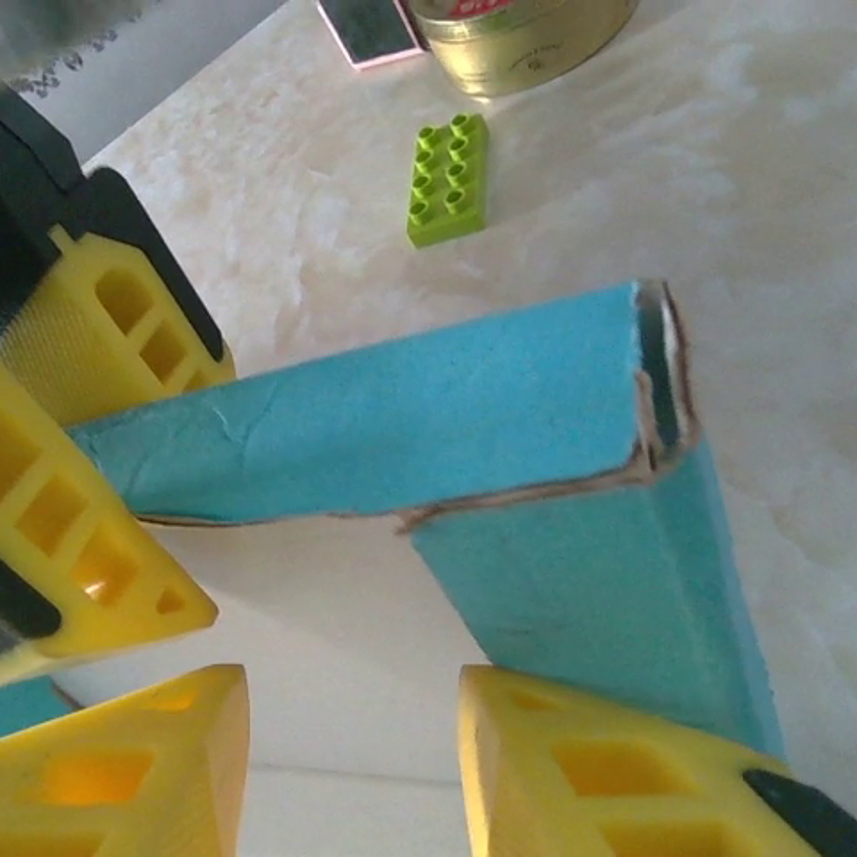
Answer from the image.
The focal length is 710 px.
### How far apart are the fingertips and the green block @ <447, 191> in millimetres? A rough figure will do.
I estimate 240 millimetres.

